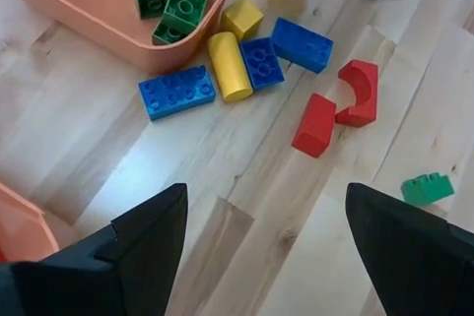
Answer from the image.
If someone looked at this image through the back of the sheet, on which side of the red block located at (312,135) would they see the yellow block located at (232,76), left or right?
right

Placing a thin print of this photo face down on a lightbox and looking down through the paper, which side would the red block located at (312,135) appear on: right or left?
left

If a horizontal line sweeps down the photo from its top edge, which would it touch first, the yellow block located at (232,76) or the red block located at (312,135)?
the yellow block

